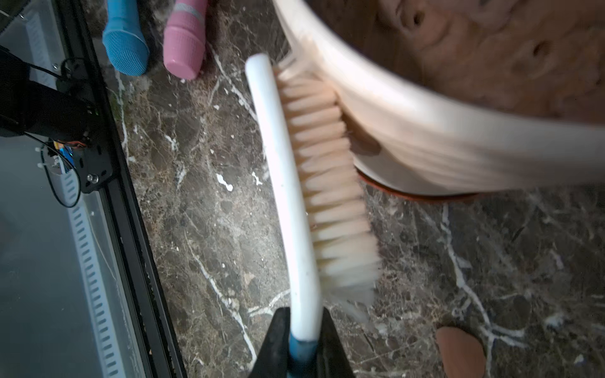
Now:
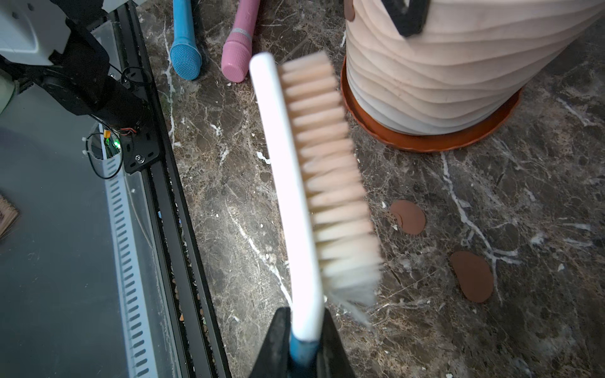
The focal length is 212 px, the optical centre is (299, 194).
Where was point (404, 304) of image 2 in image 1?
[376, 373]
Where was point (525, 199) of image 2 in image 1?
[548, 265]
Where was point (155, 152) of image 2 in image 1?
[108, 171]
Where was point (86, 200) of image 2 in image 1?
[50, 219]
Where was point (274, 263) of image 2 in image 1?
[237, 309]
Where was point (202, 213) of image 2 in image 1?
[162, 244]
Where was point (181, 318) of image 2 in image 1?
[150, 353]
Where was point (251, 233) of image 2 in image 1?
[213, 273]
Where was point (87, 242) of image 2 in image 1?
[57, 265]
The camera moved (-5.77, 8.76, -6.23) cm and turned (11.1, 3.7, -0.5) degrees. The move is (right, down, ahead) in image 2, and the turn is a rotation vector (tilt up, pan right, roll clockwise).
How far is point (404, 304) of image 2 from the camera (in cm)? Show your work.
Match in image 1: (376, 373)
Lens distortion: small, but non-square pixels can throw off triangulation
Estimated depth ≈ 24.0 cm
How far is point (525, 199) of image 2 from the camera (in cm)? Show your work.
Match in image 1: (548, 265)
Lens distortion: small
With the camera's turn undone = (548, 265) rotated by (-11.1, -3.7, 0.5) degrees = (536, 309)
Disparity in y = 309 - 199 = 110 px
Pixels from centre = 309 - 194 = 115 px
Depth = (focal length × move down - pixels from centre × move ahead) / disparity = (212 × 8.76 - 115 × (-6.23)) / 110 = (1857.12 - (-716.45)) / 110 = 2573.57 / 110 = 23.4 cm
